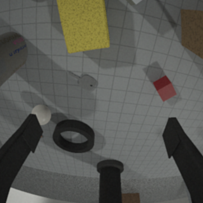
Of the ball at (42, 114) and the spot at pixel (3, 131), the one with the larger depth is the spot at pixel (3, 131).
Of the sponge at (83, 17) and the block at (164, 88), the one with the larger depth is the block.
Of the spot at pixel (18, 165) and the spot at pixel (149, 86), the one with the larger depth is the spot at pixel (149, 86).
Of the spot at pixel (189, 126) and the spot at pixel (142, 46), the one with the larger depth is the spot at pixel (189, 126).
